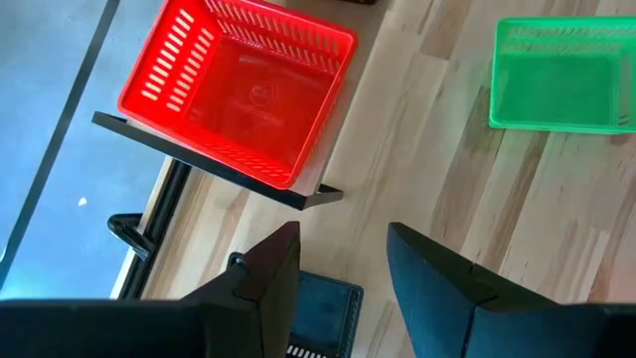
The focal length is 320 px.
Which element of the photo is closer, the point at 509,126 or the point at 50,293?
the point at 509,126

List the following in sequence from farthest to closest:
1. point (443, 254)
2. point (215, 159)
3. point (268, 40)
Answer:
point (268, 40), point (215, 159), point (443, 254)

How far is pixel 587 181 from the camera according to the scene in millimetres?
352

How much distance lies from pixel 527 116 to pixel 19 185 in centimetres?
218.4

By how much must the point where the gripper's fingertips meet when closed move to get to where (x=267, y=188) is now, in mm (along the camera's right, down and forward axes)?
(-48, -14, 123)

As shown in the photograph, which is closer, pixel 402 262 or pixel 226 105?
pixel 402 262

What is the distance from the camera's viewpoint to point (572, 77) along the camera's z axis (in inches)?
14.34

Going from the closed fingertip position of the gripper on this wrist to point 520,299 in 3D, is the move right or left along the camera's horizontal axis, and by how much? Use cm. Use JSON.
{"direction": "right", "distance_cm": 2.7}

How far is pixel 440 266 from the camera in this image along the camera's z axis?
7.4 cm

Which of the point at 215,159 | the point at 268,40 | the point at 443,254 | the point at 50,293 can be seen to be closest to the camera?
the point at 443,254

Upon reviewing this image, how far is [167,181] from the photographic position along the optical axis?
1.435 feet

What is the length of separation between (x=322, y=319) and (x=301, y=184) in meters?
0.203

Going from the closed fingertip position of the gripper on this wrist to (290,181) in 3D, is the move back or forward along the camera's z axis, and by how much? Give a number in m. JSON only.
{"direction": "forward", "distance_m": 0.095}

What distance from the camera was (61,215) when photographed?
1.562m

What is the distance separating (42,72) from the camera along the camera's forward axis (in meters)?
1.672

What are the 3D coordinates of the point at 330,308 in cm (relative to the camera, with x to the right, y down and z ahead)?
(1.2, 14.9, 37.9)

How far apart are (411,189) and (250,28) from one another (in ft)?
0.816

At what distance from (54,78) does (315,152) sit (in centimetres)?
202.7

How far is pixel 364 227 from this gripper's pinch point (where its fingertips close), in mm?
291

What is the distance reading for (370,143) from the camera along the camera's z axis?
0.404m

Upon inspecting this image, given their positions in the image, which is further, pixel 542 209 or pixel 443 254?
pixel 542 209

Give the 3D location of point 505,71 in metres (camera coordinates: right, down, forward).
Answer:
(0.220, -0.132, 0.380)

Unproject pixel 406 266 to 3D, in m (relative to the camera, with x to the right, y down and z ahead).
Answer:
(0.024, 0.023, 0.088)

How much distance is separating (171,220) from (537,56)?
1.672 ft

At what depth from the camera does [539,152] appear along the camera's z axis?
364 millimetres

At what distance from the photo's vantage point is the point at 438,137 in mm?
388

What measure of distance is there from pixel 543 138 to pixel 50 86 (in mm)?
2149
